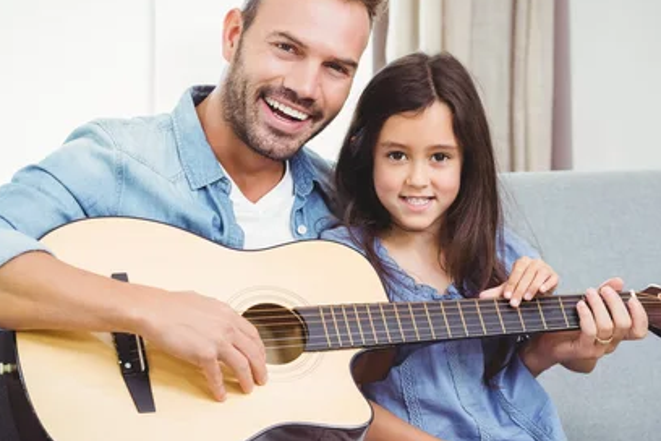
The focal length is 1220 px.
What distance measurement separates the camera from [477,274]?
6.28ft

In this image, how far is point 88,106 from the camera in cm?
325

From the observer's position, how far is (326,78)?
1.89m

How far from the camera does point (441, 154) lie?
1.91 m

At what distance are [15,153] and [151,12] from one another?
52 cm

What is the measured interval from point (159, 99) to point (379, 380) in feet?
5.38

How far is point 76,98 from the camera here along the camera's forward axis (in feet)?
10.7

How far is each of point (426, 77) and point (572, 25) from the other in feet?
5.27

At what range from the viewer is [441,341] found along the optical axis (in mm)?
1714

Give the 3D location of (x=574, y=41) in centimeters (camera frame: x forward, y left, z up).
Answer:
(340, -68, 50)

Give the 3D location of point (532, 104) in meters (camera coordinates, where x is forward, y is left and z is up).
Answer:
(3.13, -0.52, 0.30)

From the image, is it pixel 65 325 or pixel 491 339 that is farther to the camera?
pixel 491 339

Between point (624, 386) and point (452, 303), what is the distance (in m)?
0.66

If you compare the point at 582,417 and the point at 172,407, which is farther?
the point at 582,417

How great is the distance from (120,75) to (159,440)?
6.30 ft

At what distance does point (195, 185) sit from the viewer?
72.0 inches

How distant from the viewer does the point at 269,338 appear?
1658mm

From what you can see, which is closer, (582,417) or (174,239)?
(174,239)

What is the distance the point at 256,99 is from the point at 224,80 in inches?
3.8

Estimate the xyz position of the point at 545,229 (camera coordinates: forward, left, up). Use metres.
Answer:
(2.27, -0.40, -0.02)

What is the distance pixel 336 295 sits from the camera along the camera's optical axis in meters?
1.71

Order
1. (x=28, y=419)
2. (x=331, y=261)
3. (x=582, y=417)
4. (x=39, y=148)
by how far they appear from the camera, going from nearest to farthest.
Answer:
1. (x=28, y=419)
2. (x=331, y=261)
3. (x=582, y=417)
4. (x=39, y=148)

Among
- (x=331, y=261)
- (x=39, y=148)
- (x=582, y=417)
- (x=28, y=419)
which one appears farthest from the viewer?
(x=39, y=148)
